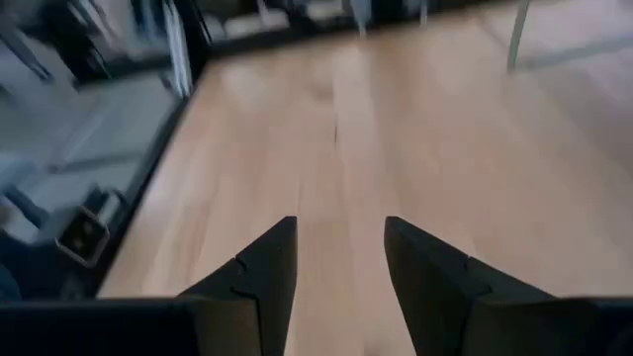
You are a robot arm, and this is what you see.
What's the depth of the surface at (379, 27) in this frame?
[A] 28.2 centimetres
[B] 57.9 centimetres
B
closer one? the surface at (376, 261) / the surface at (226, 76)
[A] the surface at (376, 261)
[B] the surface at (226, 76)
A
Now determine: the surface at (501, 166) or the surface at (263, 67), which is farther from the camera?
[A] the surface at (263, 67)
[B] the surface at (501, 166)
A
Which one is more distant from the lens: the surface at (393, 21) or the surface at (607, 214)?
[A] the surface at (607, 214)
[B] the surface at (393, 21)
B
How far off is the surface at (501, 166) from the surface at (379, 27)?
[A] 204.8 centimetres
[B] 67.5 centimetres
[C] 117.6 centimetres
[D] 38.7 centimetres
D
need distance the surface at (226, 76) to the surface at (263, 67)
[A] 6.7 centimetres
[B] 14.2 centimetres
A
